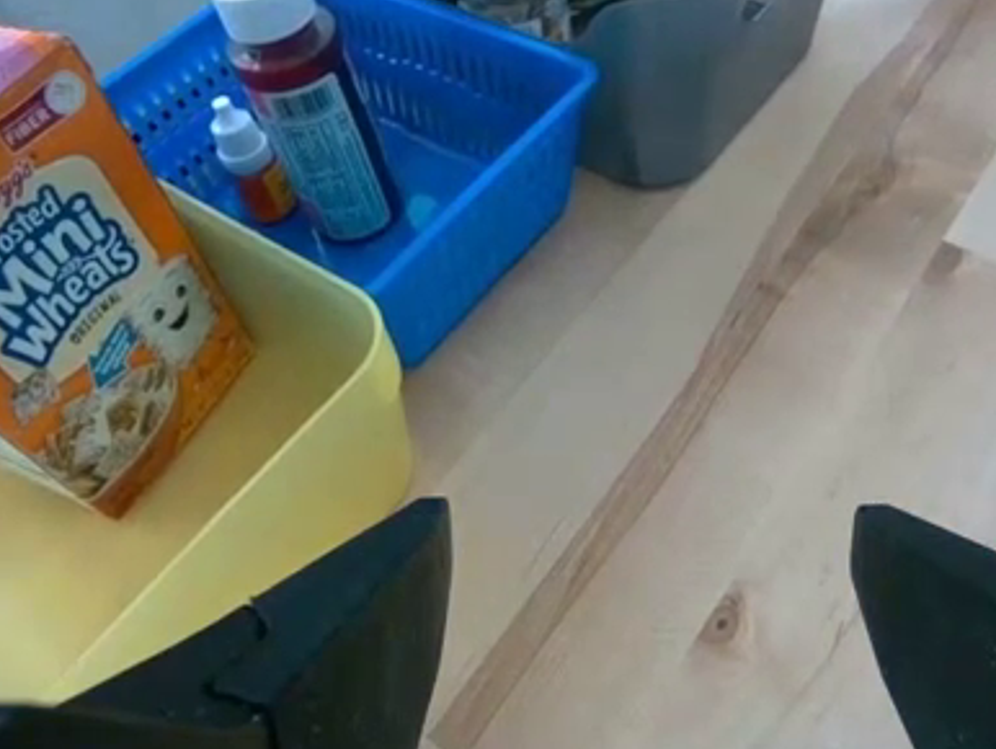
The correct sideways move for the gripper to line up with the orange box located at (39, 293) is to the left.
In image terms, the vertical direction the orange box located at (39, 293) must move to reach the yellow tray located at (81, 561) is down.
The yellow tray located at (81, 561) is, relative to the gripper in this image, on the left.
